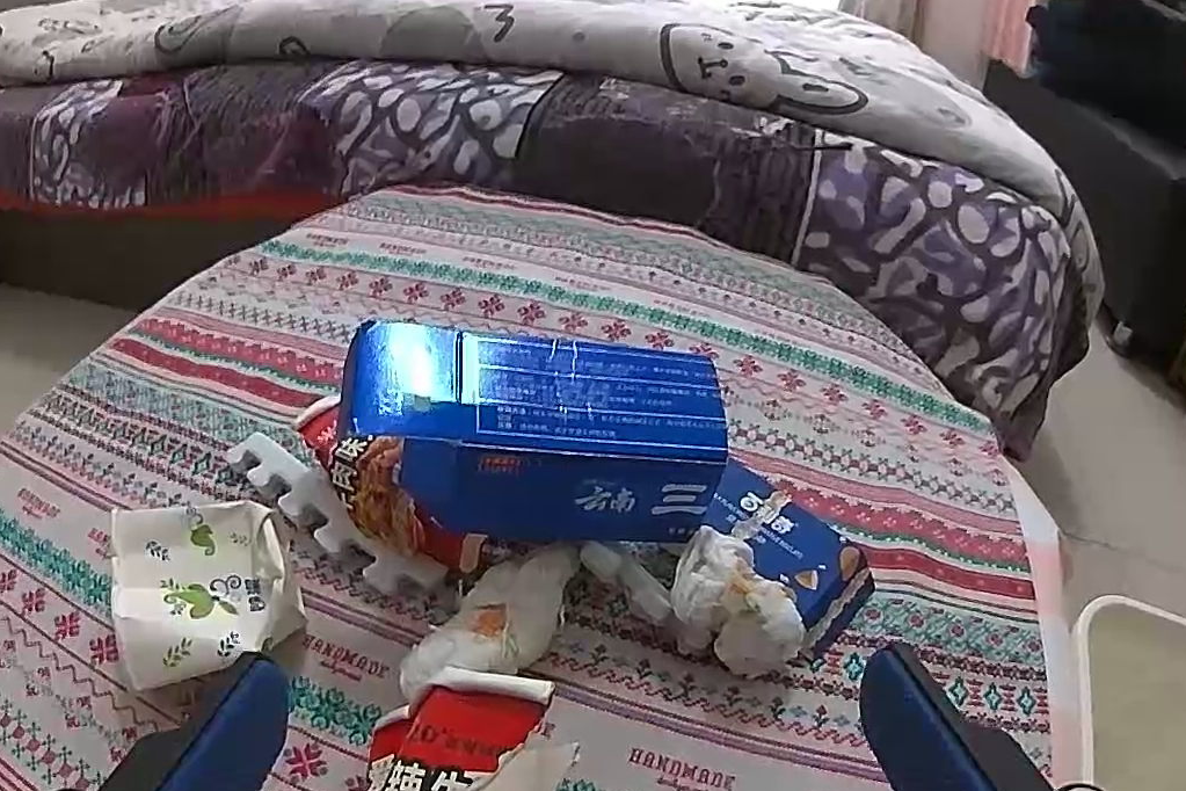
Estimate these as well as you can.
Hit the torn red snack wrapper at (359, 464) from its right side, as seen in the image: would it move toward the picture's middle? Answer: no
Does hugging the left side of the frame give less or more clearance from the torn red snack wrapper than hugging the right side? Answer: less
